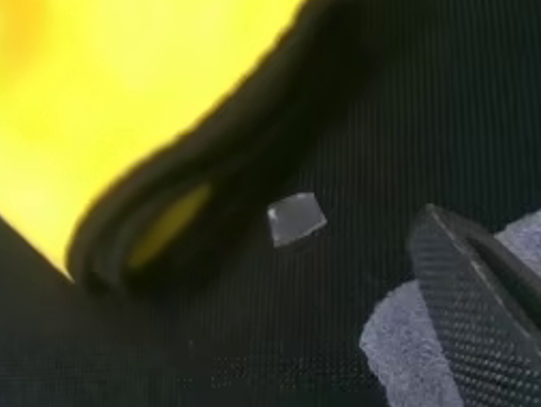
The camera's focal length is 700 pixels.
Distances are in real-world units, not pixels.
Q: What distance separates the spot at pixel (133, 213) from the spot at pixel (514, 264)?
A: 137 mm or so.
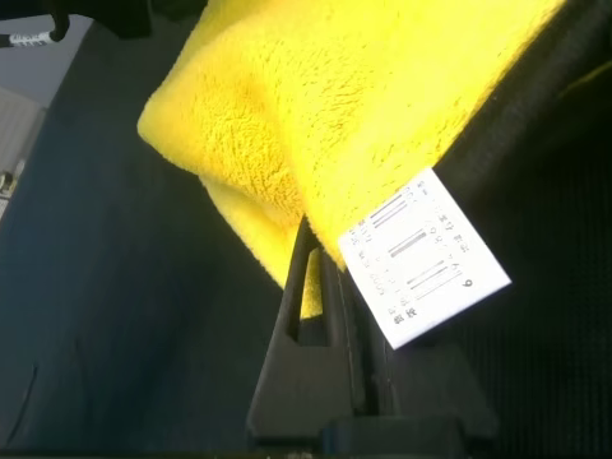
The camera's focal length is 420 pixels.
Q: What distance separates the yellow towel seen at (335, 115) from the spot at pixel (93, 371)?
A: 206 mm or so.
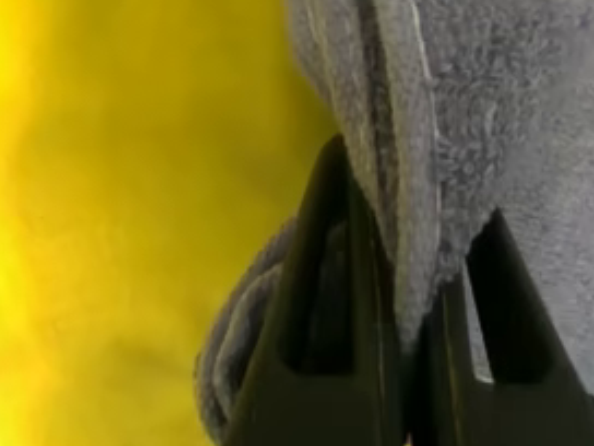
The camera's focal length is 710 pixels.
Q: What distance separates the spot at pixel (27, 280) from the spot at pixel (260, 379)?
A: 93 mm or so.
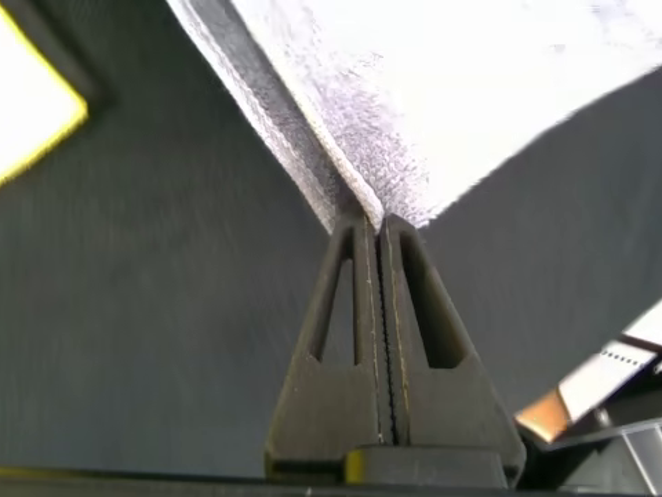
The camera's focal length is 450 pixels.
Q: What distance separates the spot at pixel (244, 133) from the grey towel seen at (447, 95)?
A: 92 mm or so.
